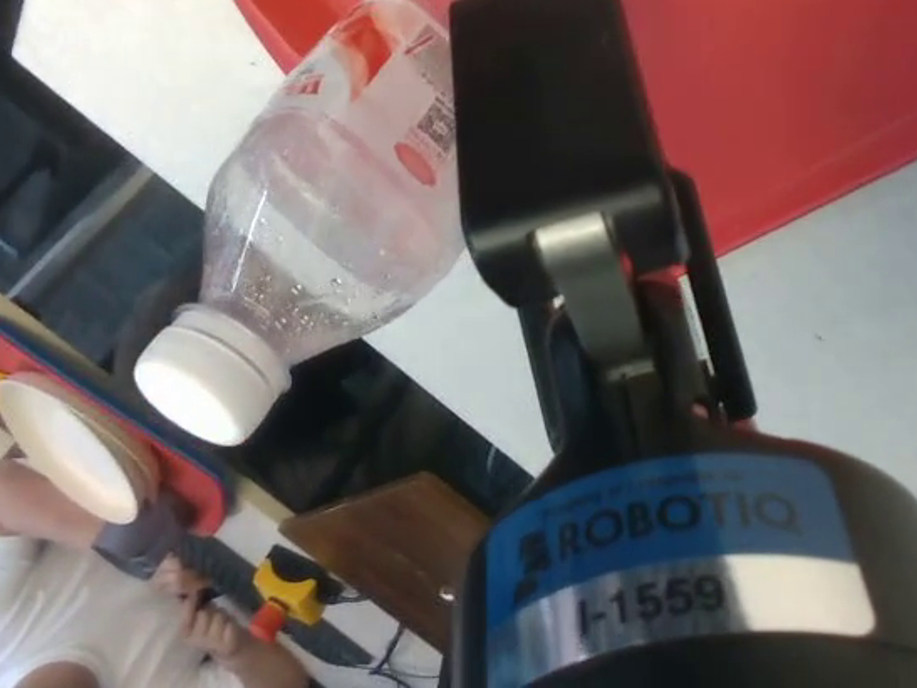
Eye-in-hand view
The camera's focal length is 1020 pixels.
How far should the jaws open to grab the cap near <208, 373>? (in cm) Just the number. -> 3.2
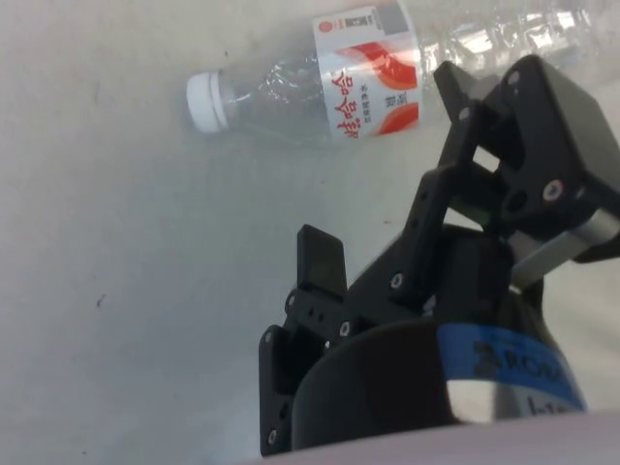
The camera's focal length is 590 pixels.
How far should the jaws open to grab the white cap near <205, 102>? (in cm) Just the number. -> 1.8
